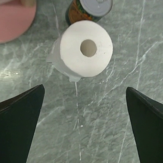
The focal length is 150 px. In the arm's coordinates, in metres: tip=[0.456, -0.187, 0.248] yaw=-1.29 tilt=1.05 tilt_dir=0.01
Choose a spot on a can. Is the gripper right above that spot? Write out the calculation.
Can: pixel (89, 4)
Going straight down, the gripper lands at: (48, 88)
Offset right in the image: about 0.053 m
Offset up in the image: about 0.164 m
Image right, in the arm's axes = (cos(yaw), sin(yaw)) = (cos(-1.29), sin(-1.29)) = (0.277, -0.961)
Image up, in the arm's axes = (-sin(yaw), cos(yaw)) = (0.961, 0.277)
Move = offset right * image right + offset up * image up = 0.053 * (0.277, -0.961) + 0.164 * (0.961, 0.277) = (0.172, -0.006) m
Target = tip + move = (0.456, -0.187) + (0.172, -0.006) = (0.628, -0.193) m
Length of the move = sqrt(0.172^2 + (-0.006)^2) = 0.172 m
Lined up (within 0.02 m)? 0.172 >= 0.02, so no
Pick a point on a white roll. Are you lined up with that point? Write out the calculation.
White roll: pixel (83, 49)
Going straight down, the gripper lands at: (48, 88)
Offset right in the image: about 0.050 m
Offset up in the image: about 0.076 m
Image right, in the arm's axes = (cos(yaw), sin(yaw)) = (cos(-1.29), sin(-1.29)) = (0.277, -0.961)
Image up, in the arm's axes = (-sin(yaw), cos(yaw)) = (0.961, 0.277)
Move = offset right * image right + offset up * image up = 0.050 * (0.277, -0.961) + 0.076 * (0.961, 0.277) = (0.087, -0.027) m
Target = tip + move = (0.456, -0.187) + (0.087, -0.027) = (0.543, -0.214) m
Length of the move = sqrt(0.087^2 + (-0.027)^2) = 0.091 m
Lined up (within 0.02 m)? 0.091 >= 0.02, so no
